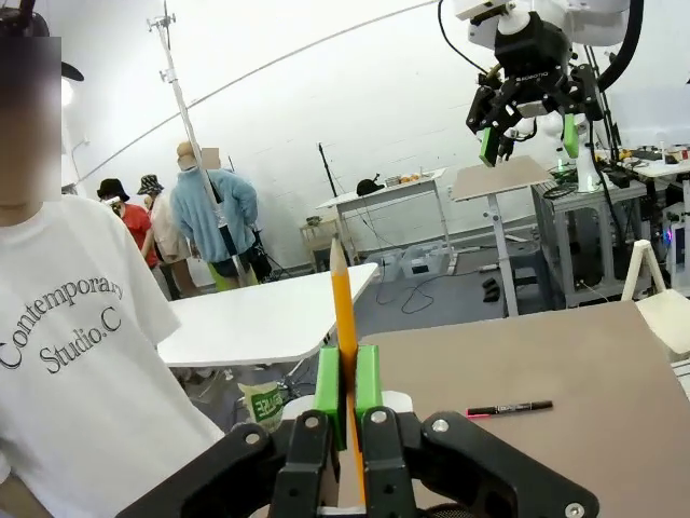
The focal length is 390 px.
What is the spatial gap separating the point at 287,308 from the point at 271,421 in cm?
82.3

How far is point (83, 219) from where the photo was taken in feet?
1.651

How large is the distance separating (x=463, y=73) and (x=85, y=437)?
3.974 m

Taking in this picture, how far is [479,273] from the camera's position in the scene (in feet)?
10.618

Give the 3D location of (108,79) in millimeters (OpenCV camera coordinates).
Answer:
(-3602, -2838, 4611)

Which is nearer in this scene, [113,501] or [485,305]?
[113,501]

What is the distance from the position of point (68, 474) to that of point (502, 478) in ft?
1.836

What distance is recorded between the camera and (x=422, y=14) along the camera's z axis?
328.5 cm

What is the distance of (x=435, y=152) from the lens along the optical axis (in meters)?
3.811

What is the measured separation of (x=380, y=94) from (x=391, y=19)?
0.814 m

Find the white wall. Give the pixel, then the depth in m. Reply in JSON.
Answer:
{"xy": [323, 96], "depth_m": 3.939}

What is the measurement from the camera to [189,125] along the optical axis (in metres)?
1.835

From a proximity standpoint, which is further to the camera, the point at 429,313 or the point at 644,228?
the point at 429,313

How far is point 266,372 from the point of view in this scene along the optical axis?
198.7 cm

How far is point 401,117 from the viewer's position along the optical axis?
3774mm

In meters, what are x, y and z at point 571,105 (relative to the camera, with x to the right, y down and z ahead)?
(0.213, -0.156, 0.308)

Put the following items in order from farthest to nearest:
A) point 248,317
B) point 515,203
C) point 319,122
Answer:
point 319,122
point 515,203
point 248,317

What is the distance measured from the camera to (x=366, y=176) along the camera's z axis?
4139 millimetres
